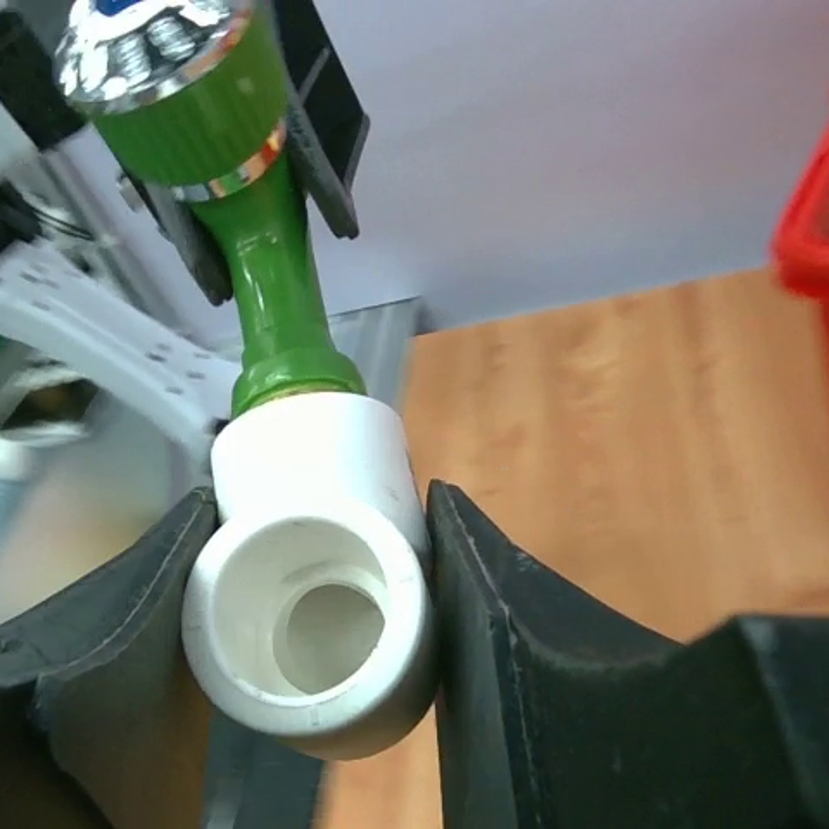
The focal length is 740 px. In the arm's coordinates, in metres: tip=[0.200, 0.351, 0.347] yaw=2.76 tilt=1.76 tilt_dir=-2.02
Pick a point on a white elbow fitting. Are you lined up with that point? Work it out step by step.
White elbow fitting: at (310, 613)
Where the gripper would land if it went straight down: (296, 499)
Gap right in the picture ≈ 0.005 m
Gap up in the picture ≈ -0.031 m
Picture right, in the arm's axes = (cos(yaw), sin(yaw)) = (cos(2.76), sin(2.76)) = (-0.928, 0.372)
Picture up, in the arm's axes = (-sin(yaw), cos(yaw)) = (-0.372, -0.928)
Move = gap right × picture right + gap up × picture up = 0.005 × (-0.928, 0.372) + (-0.031) × (-0.372, -0.928) = (0.007, 0.031) m
Goal = tip + move = (0.200, 0.351) + (0.007, 0.031) = (0.207, 0.382) m
Length of the move = √(0.007² + 0.031²) = 0.032 m
Lined up (within 0.02 m)? 0.032 ≥ 0.02, so no
